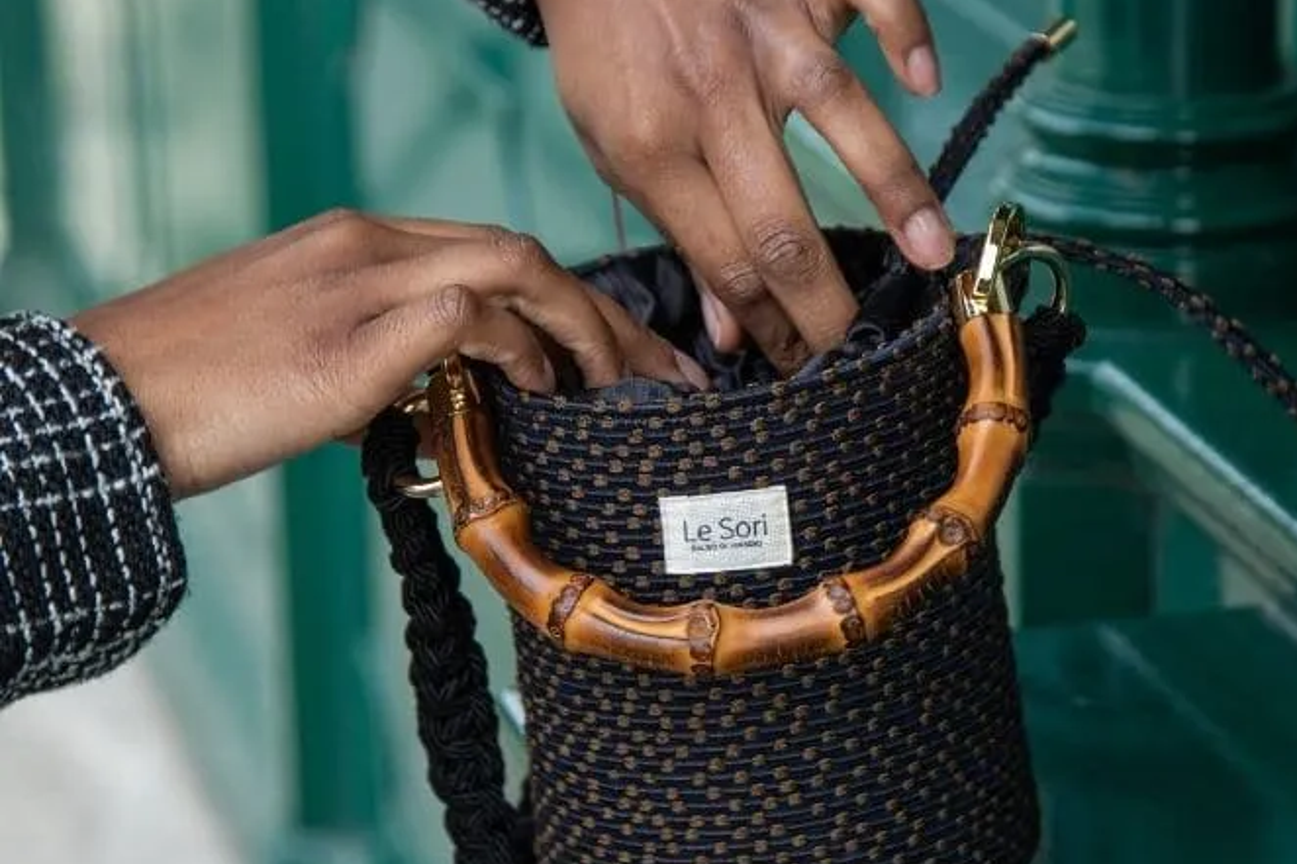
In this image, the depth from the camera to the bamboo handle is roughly 1.52 m.
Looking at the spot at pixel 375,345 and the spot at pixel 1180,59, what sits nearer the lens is the spot at pixel 375,345.
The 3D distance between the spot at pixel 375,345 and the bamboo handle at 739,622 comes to 0.14 m.
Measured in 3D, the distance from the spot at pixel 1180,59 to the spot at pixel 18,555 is 0.59 m.
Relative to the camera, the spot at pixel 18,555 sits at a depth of 1.55 m.
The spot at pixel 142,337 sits 1.57 m from the camera.
